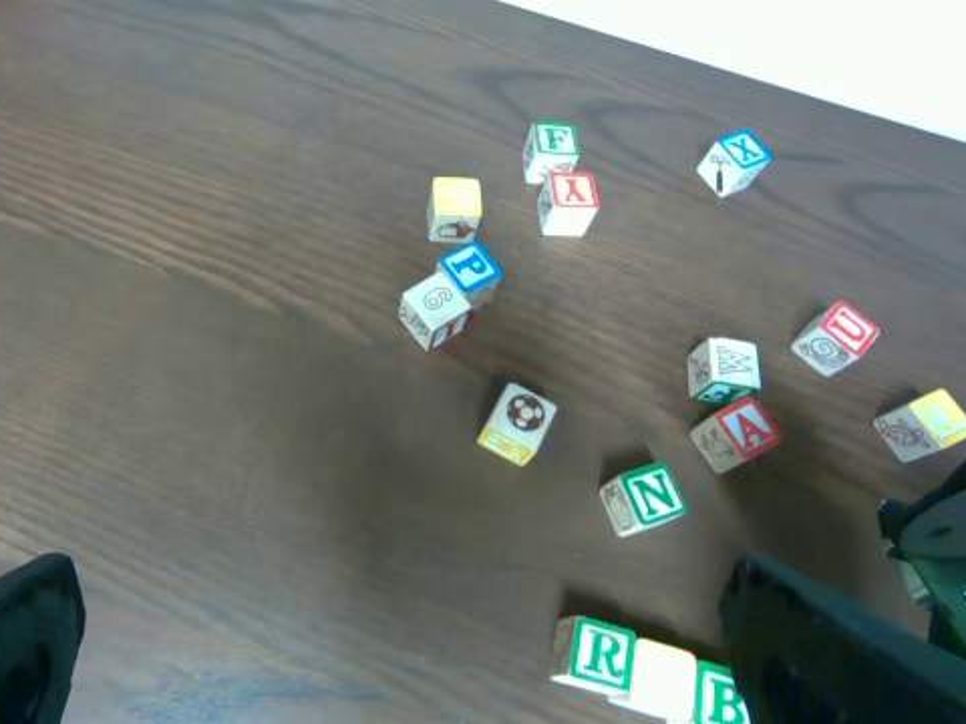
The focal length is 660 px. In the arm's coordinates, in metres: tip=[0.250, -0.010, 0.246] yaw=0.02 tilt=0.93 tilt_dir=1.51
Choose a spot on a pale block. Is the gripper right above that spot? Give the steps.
Pale block: pixel (457, 192)
Spot straight below the gripper: (335, 662)
Error right in the picture ≈ 0.065 m
Error up in the picture ≈ 0.275 m
Picture right, in the arm's axes = (cos(yaw), sin(yaw)) = (cos(0.02), sin(0.02)) = (1.000, 0.020)
Picture up, in the arm's axes = (-sin(yaw), cos(yaw)) = (-0.020, 1.000)
Move = error right × picture right + error up × picture up = 0.065 × (1.000, 0.020) + 0.275 × (-0.020, 1.000) = (0.060, 0.276) m
Target = tip + move = (0.250, -0.010) + (0.060, 0.276) = (0.310, 0.266) m
Distance to move = √(0.060² + 0.276²) = 0.282 m
Lined up (within 0.02 m)? 0.282 ≥ 0.02, so no
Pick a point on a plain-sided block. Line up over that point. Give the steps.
Plain-sided block: pixel (520, 421)
Spot straight below the gripper: (335, 662)
Error right in the picture ≈ 0.093 m
Error up in the picture ≈ 0.119 m
Picture right, in the arm's axes = (cos(yaw), sin(yaw)) = (cos(0.02), sin(0.02)) = (1.000, 0.020)
Picture up, in the arm's axes = (-sin(yaw), cos(yaw)) = (-0.020, 1.000)
Move = error right × picture right + error up × picture up = 0.093 × (1.000, 0.020) + 0.119 × (-0.020, 1.000) = (0.091, 0.121) m
Target = tip + move = (0.250, -0.010) + (0.091, 0.121) = (0.341, 0.111) m
Distance to move = √(0.091² + 0.121²) = 0.151 m
Lined up already (within 0.02 m)? 0.151 ≥ 0.02, so no
